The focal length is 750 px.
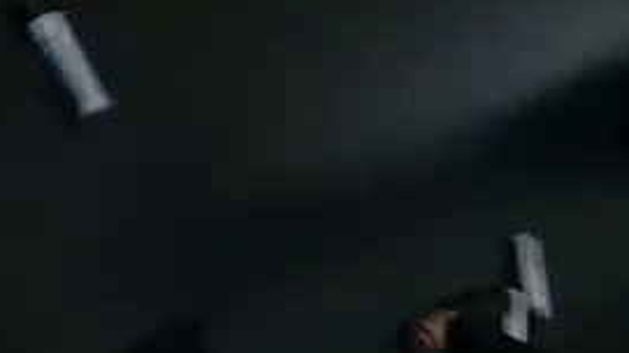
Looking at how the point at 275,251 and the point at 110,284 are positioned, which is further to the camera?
the point at 275,251

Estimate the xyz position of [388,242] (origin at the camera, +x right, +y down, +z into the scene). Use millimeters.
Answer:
(28, 26, 291)

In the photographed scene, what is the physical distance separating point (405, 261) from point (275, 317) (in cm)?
6.5

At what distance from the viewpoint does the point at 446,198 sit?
315 mm

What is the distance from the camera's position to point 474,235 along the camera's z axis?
0.319 metres

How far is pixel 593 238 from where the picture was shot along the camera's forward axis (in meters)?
0.368

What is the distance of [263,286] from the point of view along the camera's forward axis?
0.827 feet

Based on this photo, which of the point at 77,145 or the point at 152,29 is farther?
the point at 152,29

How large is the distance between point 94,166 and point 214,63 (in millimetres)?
60

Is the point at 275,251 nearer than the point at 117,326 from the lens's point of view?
No

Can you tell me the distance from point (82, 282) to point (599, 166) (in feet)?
0.890

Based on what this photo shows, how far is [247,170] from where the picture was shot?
259mm

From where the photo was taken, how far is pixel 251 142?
0.263 m

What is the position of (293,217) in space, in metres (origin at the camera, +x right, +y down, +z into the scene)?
(-0.008, 0.015, 0.266)

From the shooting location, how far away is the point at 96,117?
23.0 centimetres

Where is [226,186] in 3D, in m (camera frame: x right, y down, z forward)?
(-0.030, 0.004, 0.252)

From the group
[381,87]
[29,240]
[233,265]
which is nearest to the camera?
[29,240]

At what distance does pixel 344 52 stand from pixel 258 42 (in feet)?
0.132

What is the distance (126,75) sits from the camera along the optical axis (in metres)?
0.240

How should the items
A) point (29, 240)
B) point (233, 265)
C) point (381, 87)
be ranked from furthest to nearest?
point (381, 87)
point (233, 265)
point (29, 240)

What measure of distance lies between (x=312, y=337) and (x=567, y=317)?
0.465ft

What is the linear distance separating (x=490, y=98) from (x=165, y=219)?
0.175 metres

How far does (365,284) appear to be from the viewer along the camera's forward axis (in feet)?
0.914
